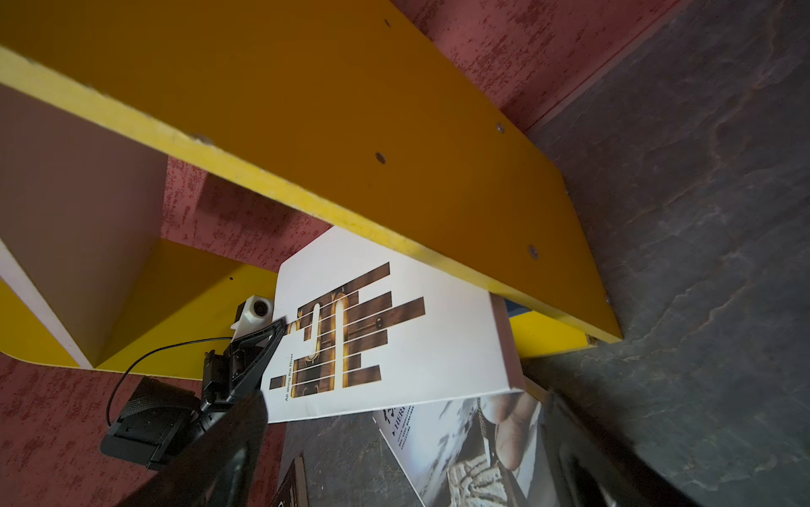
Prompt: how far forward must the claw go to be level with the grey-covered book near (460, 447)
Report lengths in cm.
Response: 12.0cm more.

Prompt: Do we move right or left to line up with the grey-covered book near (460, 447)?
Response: That's right.

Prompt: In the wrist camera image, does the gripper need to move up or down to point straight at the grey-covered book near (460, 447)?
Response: Needs to go down.

